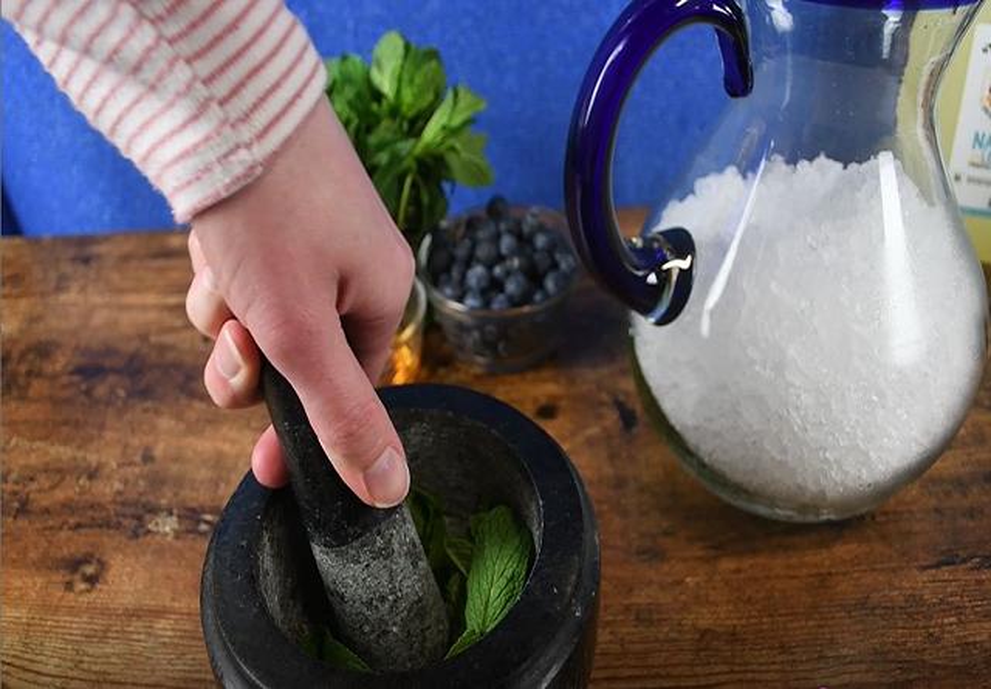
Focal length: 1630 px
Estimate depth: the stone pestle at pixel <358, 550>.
60.4 centimetres.
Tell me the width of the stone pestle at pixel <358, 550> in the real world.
3.8 centimetres.
